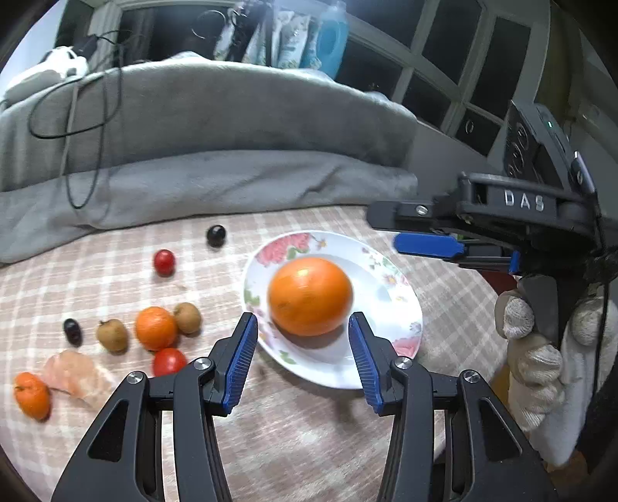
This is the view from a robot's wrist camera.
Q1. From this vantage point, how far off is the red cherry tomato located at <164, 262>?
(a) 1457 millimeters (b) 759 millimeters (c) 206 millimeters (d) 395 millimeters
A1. c

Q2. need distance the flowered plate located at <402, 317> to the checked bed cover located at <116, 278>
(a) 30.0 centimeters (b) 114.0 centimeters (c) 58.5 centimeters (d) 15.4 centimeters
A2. a

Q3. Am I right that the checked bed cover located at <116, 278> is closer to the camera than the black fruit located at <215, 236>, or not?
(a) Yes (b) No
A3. a

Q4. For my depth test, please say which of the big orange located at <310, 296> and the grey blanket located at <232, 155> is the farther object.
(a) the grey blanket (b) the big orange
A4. a

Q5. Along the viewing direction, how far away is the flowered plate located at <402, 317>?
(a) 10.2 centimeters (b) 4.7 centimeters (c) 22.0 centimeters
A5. c

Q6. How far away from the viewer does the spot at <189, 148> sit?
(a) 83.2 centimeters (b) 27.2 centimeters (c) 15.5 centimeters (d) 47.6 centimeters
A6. b

